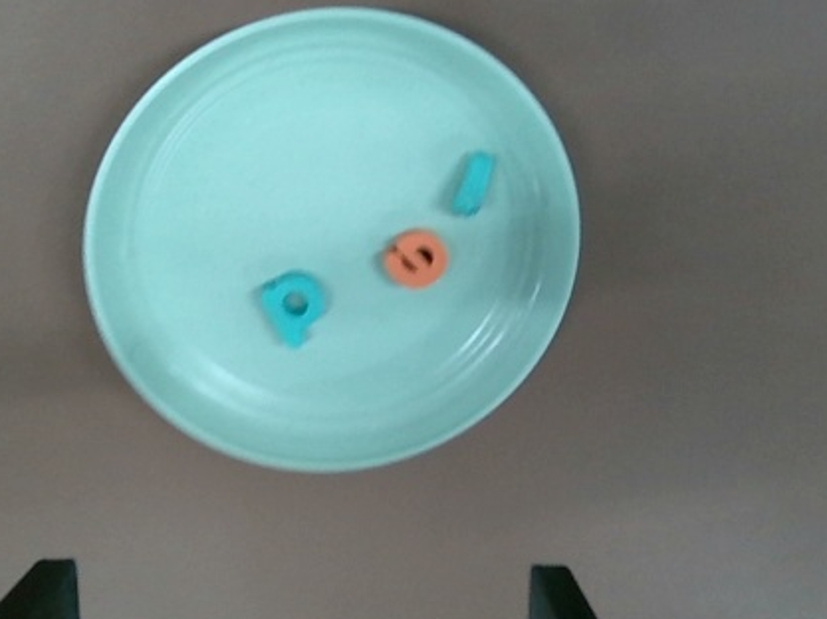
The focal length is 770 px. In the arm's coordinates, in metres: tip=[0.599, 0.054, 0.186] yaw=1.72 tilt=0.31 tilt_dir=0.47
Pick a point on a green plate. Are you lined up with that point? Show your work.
Green plate: pixel (240, 161)
Spot straight below the gripper: (288, 278)
Gap right in the image ≈ -0.017 m
Gap up in the image ≈ 0.050 m
Image right, in the arm's axes = (cos(yaw), sin(yaw)) = (cos(1.72), sin(1.72)) = (-0.149, 0.989)
Image up, in the arm's axes = (-sin(yaw), cos(yaw)) = (-0.989, -0.149)
Move = gap right × image right + gap up × image up = -0.017 × (-0.149, 0.989) + 0.050 × (-0.989, -0.149) = (-0.047, -0.024) m
New position = tip + move = (0.599, 0.054) + (-0.047, -0.024) = (0.552, 0.030) m
Distance to move = √((-0.047)² + (-0.024)²) = 0.053 m
Lined up (within 0.02 m)? 0.053 ≥ 0.02, so no
